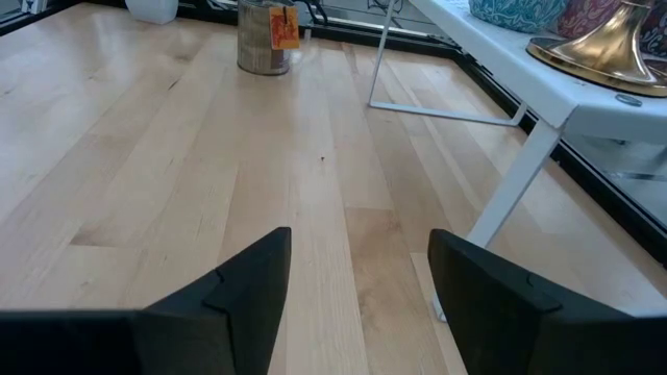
Operator: Report the horizontal and vertical correction that brings the gripper in line with the round blue patterned tin seen at (534, 19). Use centimetres.
Robot: Shift 11.7 centimeters right and 8.0 centimeters up.
Operator: Compute the distance along the gripper's forward axis from the finger tips to the round blue patterned tin seen at (534, 19). Use centimetres.
Robot: 14.2 centimeters.
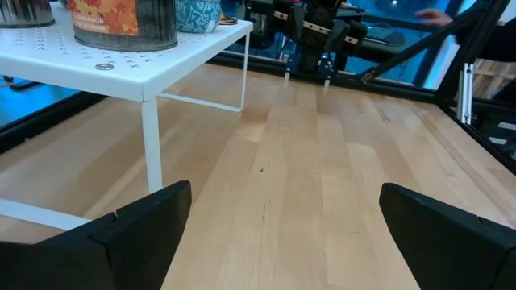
Operator: Report the horizontal and vertical correction that brings the gripper in line with the orange tag seen at (105, 16). Use centimetres.
Robot: Shift 11.5 centimeters left and 7.9 centimeters up.
Operator: Compute the distance along the gripper's forward axis from the finger tips to the orange tag seen at (105, 16). Use centimetres.
Robot: 9.7 centimeters.
